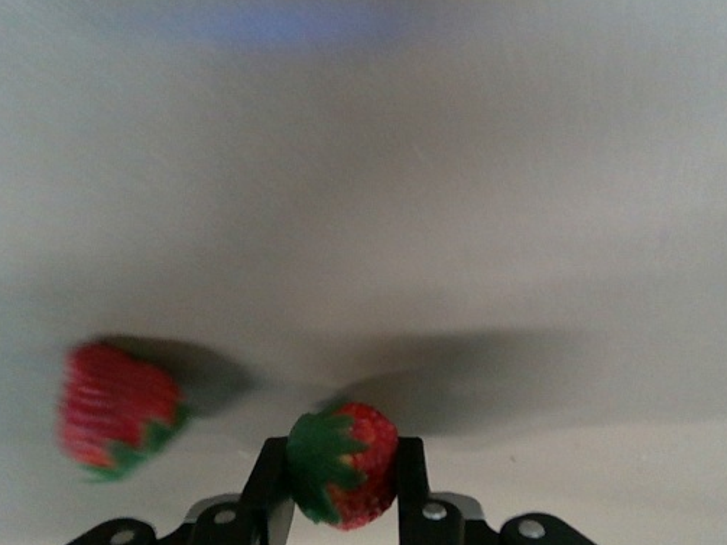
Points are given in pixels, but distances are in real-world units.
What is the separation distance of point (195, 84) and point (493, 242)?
7.4cm

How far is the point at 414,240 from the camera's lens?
5.21 inches

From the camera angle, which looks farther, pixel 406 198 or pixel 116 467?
pixel 116 467

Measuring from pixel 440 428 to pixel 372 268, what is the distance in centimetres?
6.1

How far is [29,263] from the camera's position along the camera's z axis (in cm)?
14.7

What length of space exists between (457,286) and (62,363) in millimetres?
118

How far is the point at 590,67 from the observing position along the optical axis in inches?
4.18

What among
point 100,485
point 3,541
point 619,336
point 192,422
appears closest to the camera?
point 619,336

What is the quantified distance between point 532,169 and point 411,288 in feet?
0.14

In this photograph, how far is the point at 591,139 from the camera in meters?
0.11

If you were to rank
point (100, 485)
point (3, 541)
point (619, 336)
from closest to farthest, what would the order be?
point (619, 336) → point (100, 485) → point (3, 541)

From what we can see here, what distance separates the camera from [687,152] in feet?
0.37

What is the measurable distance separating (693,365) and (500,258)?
64 millimetres

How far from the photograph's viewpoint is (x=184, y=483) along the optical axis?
0.647ft

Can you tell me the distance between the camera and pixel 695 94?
10.7 cm

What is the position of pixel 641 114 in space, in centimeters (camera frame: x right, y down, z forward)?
(5.6, -3.2, 11.0)

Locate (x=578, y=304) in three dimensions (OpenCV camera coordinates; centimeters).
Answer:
(5.4, 0.8, 13.8)

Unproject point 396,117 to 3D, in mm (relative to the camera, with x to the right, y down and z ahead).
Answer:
(7, -32, 115)

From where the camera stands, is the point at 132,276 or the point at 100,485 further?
the point at 100,485

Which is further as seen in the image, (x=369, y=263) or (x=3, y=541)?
(x=3, y=541)

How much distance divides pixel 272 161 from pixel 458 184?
0.04 m

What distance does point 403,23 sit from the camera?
4.13 inches

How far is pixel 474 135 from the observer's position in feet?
0.38
